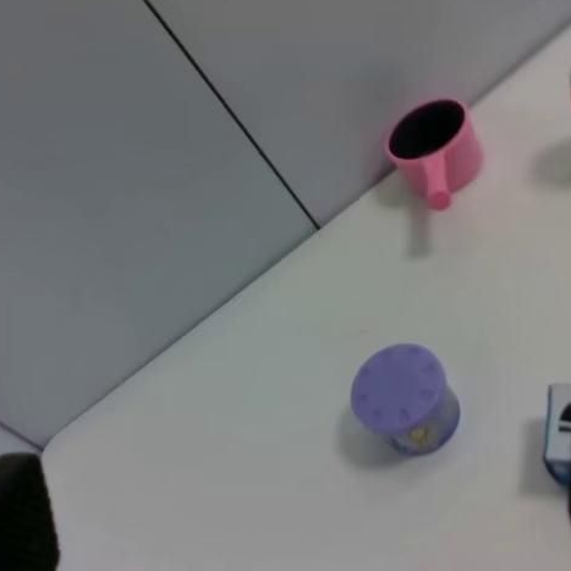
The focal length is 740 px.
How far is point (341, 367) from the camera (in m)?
0.628
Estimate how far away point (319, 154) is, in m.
0.748
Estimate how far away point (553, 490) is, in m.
0.451
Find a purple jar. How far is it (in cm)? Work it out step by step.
Pixel: (405, 400)
Edge pixels: (368, 359), (448, 439)
Size in the image = sqrt((448 - 368)^2 + (439 - 359)^2) = 113 px
Actual size: about 7.6 cm
Distance = focal length * actual size / size in the image = 740 * 7.6 / 113 = 49.8 cm
